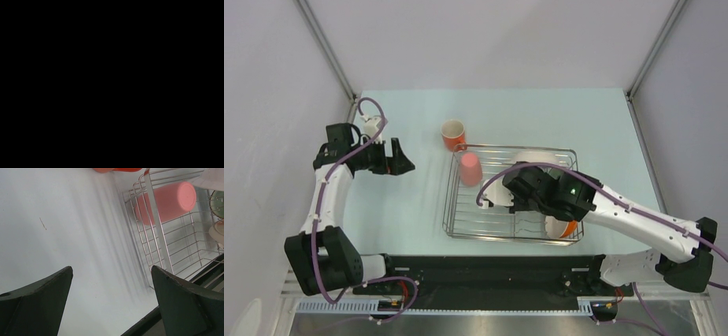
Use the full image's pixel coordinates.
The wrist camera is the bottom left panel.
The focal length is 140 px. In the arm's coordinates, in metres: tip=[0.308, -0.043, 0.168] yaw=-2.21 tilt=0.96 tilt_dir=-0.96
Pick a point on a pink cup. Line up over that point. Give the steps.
Pink cup: pixel (164, 201)
Where the gripper would land: (82, 262)
Offset right in the picture ≈ 0.127 m
Offset up in the picture ≈ 0.112 m
Picture right, in the arm's axes = (cos(yaw), sin(yaw)) = (cos(-2.21), sin(-2.21)) = (-0.597, -0.803)
Picture up, in the arm's axes = (-sin(yaw), cos(yaw)) = (0.803, -0.597)
Move = offset right × picture right + offset up × picture up = 0.127 × (-0.597, -0.803) + 0.112 × (0.803, -0.597) = (0.014, -0.169) m
Target = tip + move = (0.308, -0.043) + (0.014, -0.169) = (0.322, -0.212) m
Length of the move = √(0.014² + (-0.169)²) = 0.170 m
Already lined up (within 0.02 m)? 0.170 ≥ 0.02, so no
